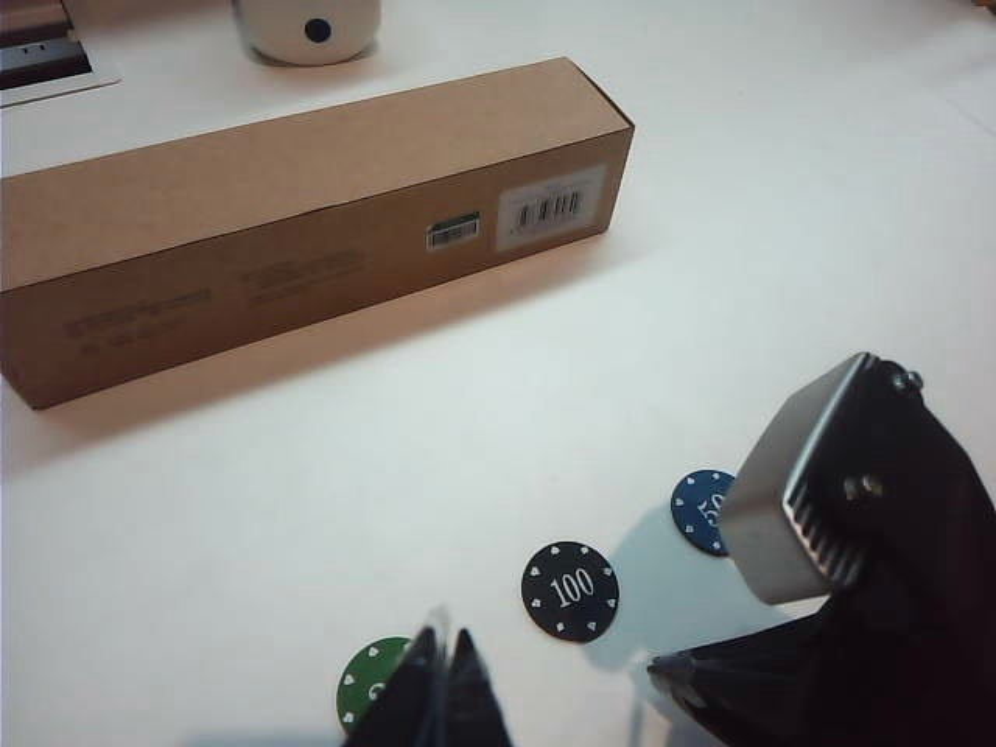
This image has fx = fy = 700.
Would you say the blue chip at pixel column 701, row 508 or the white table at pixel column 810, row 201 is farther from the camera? The white table.
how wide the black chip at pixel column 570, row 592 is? 39 millimetres.
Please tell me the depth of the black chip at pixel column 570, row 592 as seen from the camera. 278 millimetres.
